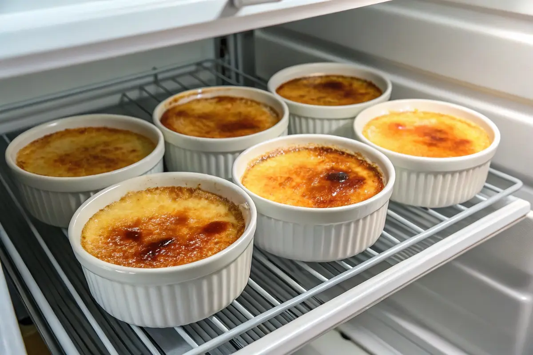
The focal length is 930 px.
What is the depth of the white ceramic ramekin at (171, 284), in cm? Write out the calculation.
Endpoints: (68, 232), (255, 232)
Physical size ≈ 10.1 cm
Apparent size = 255 − 68 = 187 px
Depth = focal length × physical size / apparent size = 930 × 10.1 / 187 = 50.2 cm
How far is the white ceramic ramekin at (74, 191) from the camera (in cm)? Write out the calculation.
Endpoints: (24, 205), (157, 128)
Physical size ≈ 9.4 cm
Apparent size = √((157 − 24)² + (205 − 128)²) = 154 px
Depth = focal length × physical size / apparent size = 930 × 9.4 / 154 = 56.8 cm
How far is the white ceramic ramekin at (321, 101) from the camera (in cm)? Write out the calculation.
Endpoints: (267, 87), (390, 97)
Physical size ≈ 8.6 cm
Apparent size = √((390 − 267)² + (97 − 87)²) = 123 px
Depth = focal length × physical size / apparent size = 930 × 8.6 / 123 = 65.0 cm
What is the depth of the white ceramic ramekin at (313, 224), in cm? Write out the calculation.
Endpoints: (232, 179), (395, 179)
Physical size ≈ 9.5 cm
Apparent size = 395 − 232 = 163 px
Depth = focal length × physical size / apparent size = 930 × 9.5 / 163 = 54.2 cm
